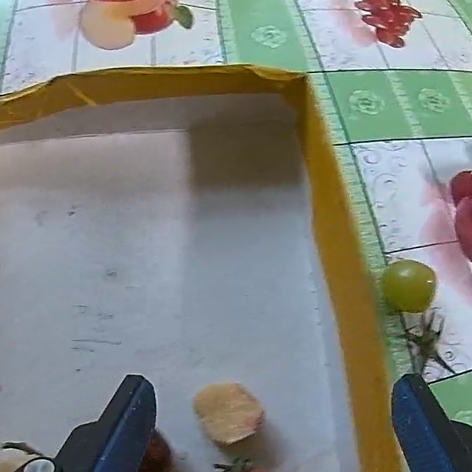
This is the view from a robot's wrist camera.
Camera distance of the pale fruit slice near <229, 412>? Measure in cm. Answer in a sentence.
The camera sees the pale fruit slice near <229, 412> at a depth of 16.3 centimetres.
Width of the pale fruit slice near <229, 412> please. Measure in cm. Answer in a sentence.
The breadth of the pale fruit slice near <229, 412> is about 2.3 centimetres.
